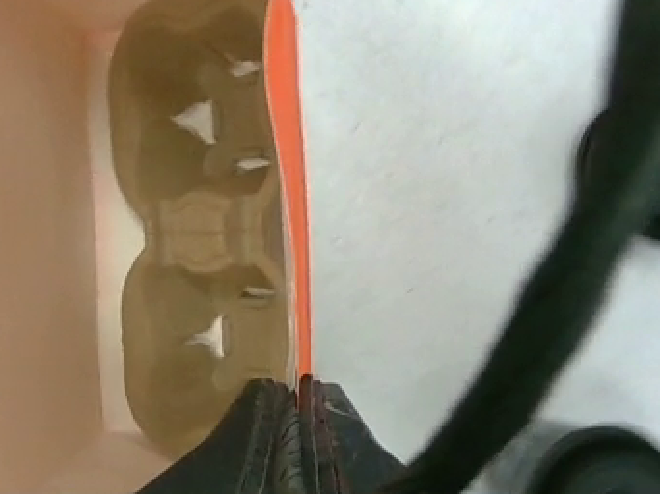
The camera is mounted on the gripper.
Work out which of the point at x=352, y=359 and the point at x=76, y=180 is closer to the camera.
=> The point at x=76, y=180 is the nearer one.
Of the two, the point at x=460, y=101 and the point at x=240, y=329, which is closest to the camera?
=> The point at x=240, y=329 is in front.
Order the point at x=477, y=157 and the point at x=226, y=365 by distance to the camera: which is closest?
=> The point at x=226, y=365 is nearer the lens.
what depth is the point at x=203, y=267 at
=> 16.1 in.
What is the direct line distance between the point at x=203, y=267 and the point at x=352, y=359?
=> It's about 4.6 in.
